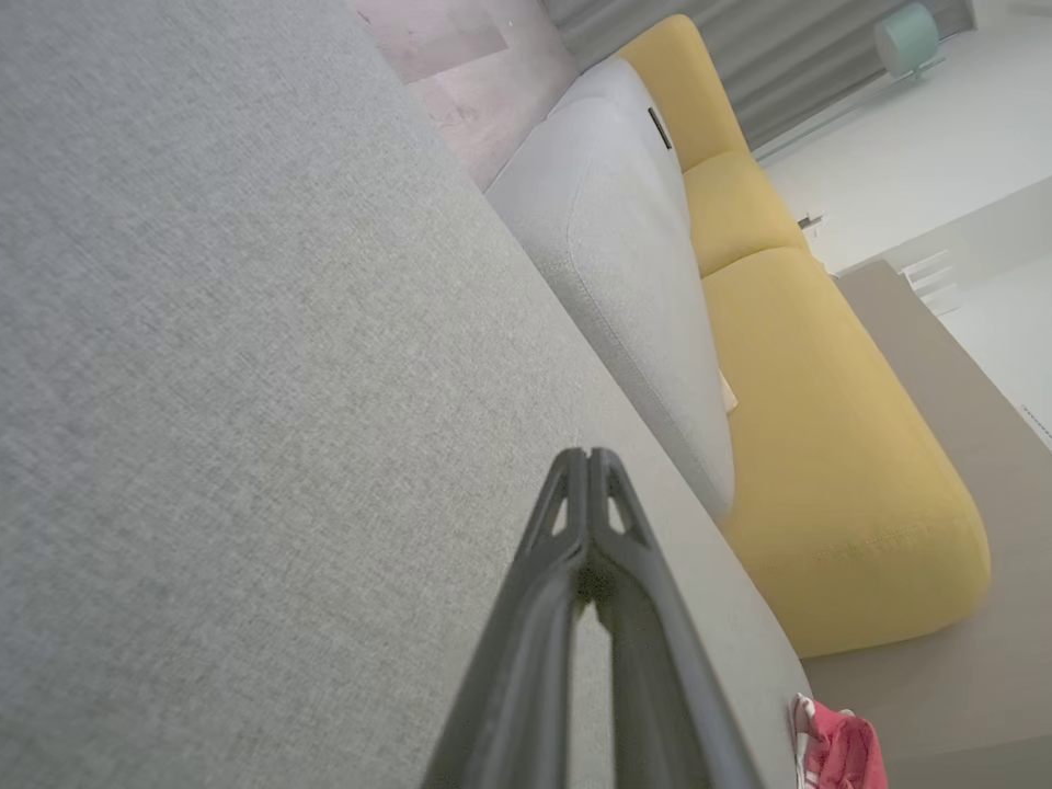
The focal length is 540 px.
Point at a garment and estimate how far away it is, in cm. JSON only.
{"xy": [843, 750], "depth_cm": 46.8}
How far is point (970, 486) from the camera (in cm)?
109.1
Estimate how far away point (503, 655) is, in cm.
6.1
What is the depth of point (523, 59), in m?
2.128
